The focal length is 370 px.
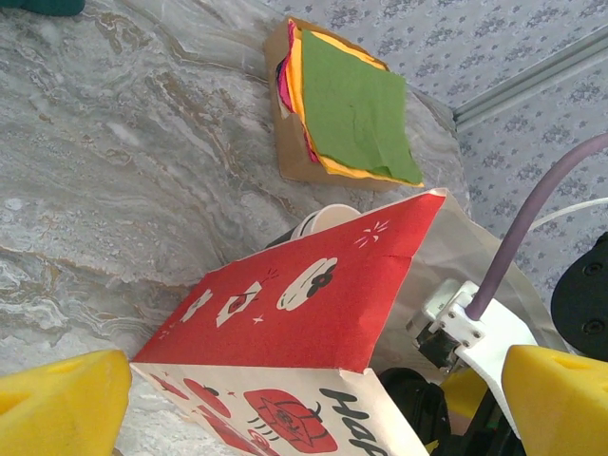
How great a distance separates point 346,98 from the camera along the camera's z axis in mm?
513

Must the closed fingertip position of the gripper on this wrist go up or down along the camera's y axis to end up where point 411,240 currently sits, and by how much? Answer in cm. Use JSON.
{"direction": "up", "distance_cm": 3.0}

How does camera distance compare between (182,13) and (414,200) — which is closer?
(414,200)

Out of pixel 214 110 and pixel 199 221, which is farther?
pixel 214 110

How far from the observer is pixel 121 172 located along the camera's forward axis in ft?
1.16

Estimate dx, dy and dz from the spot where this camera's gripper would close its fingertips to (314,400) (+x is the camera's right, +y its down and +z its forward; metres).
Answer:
(0.001, 0.034, 0.057)

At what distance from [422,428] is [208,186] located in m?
0.30

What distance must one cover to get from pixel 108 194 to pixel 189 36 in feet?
0.75

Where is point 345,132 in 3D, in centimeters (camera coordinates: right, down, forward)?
(4.8, -12.5, 48.6)

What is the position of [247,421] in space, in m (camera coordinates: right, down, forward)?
(-0.037, 0.117, 0.225)

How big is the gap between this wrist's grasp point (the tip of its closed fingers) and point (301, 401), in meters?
0.08

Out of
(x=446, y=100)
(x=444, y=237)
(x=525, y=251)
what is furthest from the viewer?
(x=446, y=100)

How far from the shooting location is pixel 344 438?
6.01 inches

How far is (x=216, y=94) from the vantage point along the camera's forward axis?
0.45 m

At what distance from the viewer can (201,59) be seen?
447 millimetres

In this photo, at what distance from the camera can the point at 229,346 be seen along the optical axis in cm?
20.6

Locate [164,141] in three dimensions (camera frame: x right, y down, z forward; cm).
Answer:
(-15.1, -9.2, 38.9)

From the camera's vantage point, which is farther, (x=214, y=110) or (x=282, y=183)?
(x=282, y=183)

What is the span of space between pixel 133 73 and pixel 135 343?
27.2 centimetres

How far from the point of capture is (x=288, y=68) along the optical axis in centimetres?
46.8

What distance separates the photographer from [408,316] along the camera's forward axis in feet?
0.93

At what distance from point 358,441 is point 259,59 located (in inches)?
19.18

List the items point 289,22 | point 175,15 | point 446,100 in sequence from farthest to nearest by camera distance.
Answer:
1. point 446,100
2. point 289,22
3. point 175,15

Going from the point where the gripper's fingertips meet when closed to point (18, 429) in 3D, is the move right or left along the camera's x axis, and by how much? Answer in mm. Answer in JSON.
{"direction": "left", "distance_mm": 49}

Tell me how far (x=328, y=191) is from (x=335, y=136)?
8.4 cm

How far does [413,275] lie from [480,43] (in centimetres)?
62.5

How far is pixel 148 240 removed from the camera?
351 mm
